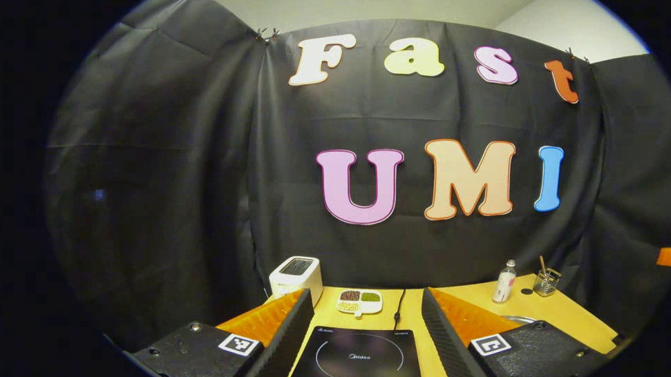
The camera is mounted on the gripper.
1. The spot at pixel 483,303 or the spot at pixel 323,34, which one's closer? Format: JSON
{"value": "spot at pixel 483,303"}
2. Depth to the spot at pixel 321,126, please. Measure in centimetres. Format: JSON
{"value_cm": 75.8}
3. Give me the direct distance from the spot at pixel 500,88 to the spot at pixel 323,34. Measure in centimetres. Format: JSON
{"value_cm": 79.8}
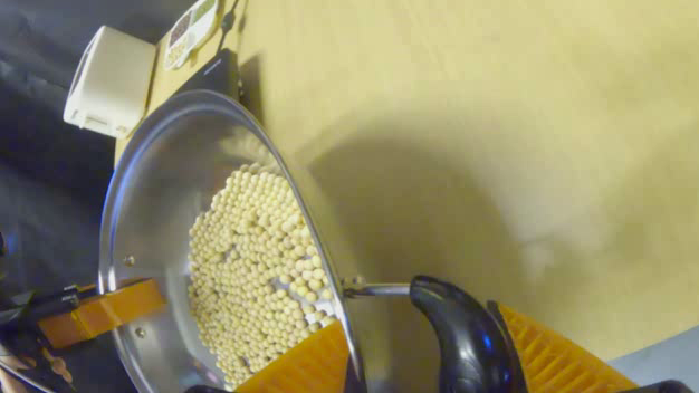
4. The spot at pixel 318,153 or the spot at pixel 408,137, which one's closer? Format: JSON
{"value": "spot at pixel 408,137"}
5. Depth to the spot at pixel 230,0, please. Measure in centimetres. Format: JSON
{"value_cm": 33.9}
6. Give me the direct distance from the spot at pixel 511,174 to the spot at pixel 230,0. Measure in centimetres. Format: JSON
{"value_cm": 37.8}
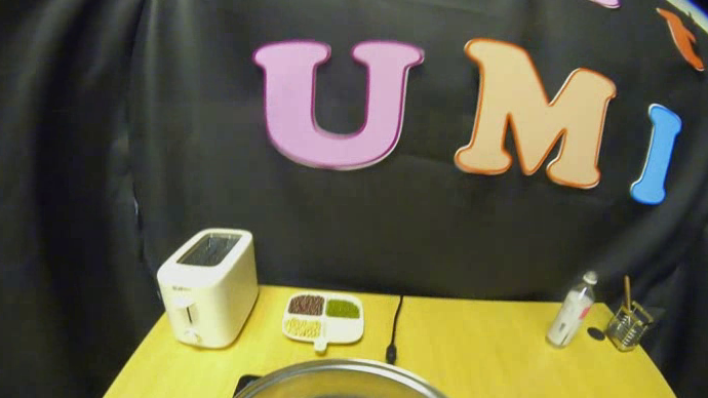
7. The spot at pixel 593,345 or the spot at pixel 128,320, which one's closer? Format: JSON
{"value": "spot at pixel 593,345"}
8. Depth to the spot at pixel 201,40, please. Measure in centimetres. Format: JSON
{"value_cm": 49.9}
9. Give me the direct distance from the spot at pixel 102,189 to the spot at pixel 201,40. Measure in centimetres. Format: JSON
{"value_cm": 43.1}
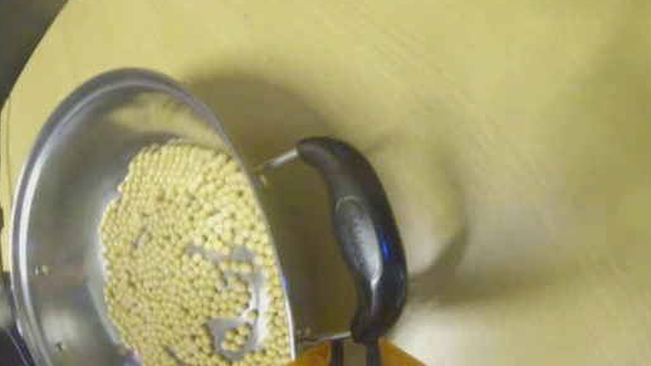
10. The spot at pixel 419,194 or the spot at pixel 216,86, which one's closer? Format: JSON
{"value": "spot at pixel 419,194"}
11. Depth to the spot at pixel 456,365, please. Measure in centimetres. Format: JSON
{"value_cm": 16.5}
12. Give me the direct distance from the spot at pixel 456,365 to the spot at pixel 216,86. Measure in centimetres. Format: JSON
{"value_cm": 23.3}
